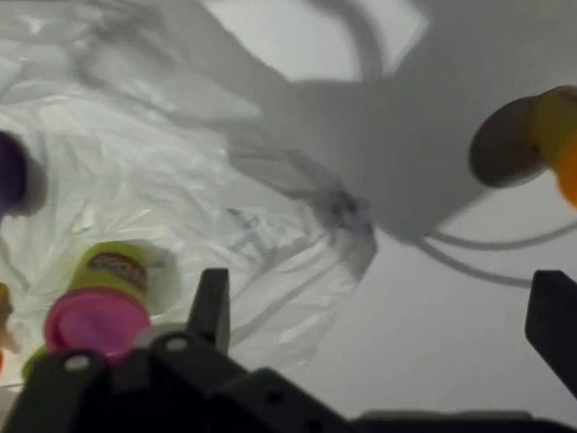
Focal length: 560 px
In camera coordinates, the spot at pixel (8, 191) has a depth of twenty-six centimetres.
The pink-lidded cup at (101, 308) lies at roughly twenty-seven centimetres from the camera.
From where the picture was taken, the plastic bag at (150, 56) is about twenty centimetres away.
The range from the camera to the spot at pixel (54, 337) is twenty-seven centimetres.
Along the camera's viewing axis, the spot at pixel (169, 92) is twenty-one centimetres out.
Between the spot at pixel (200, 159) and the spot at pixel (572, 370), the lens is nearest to the spot at pixel (572, 370).
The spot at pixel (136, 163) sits twenty-seven centimetres from the camera.
